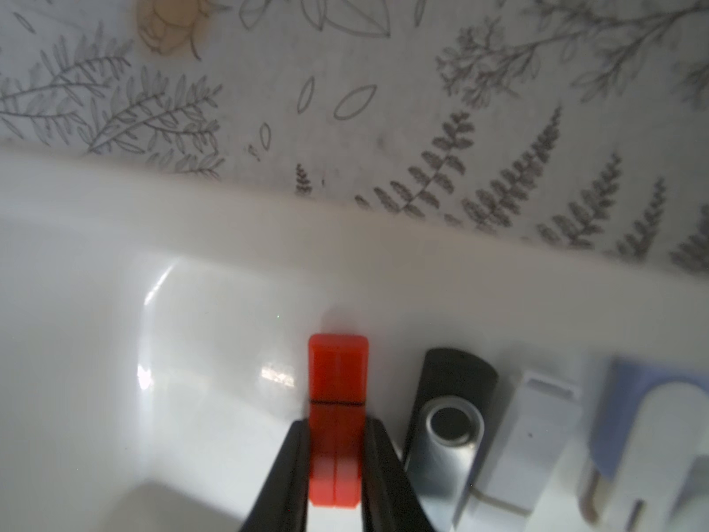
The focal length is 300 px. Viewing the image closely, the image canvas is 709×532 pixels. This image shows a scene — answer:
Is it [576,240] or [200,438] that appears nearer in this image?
[576,240]

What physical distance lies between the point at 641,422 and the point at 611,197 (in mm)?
54

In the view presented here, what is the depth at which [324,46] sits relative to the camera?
0.078m

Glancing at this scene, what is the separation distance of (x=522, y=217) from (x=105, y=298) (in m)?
0.131

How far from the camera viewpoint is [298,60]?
79 mm

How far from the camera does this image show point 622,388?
0.279 ft

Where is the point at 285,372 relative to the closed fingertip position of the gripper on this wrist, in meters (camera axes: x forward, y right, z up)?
(0.000, -0.017, 0.018)

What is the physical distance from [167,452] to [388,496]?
88 mm

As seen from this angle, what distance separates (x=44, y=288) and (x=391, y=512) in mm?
125

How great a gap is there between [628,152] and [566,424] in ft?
0.223

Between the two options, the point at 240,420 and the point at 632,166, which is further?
the point at 240,420

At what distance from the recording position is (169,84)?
82mm

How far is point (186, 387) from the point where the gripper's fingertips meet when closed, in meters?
0.054

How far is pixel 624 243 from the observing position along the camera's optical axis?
0.083 meters

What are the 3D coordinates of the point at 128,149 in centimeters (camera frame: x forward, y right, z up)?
(8.7, -6.9, 3.3)

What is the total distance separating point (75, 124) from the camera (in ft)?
0.283

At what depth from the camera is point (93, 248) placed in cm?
9.2

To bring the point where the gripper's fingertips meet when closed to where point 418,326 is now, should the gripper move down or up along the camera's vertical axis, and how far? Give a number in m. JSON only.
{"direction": "up", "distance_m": 0.034}

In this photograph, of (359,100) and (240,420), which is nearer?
(359,100)

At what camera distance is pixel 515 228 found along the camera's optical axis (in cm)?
8.4

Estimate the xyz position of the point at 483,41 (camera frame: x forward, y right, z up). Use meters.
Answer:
(0.076, 0.032, 0.052)

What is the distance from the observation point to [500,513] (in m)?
0.092

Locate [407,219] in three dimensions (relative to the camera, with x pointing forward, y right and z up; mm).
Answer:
(85, 15, 12)

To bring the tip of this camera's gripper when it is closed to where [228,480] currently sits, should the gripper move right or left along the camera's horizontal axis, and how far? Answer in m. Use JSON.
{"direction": "left", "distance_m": 0.041}

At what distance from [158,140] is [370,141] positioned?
6.3cm
